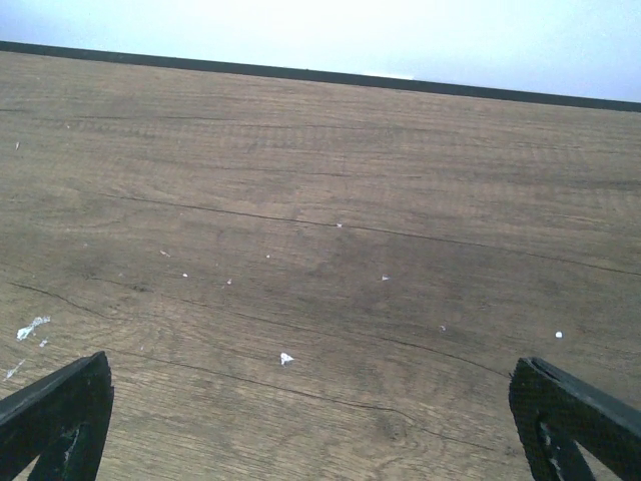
How far back from the lens is the point at x=282, y=51?
Answer:
Somewhere near 16.5 inches.
Compute the norm of the vector from the point at x=328, y=105 to the point at x=298, y=234.
Answer:
They're about 5.8 inches apart.
Need depth of the point at x=298, y=234 from the camera.
Answer:
11.6 inches or so.
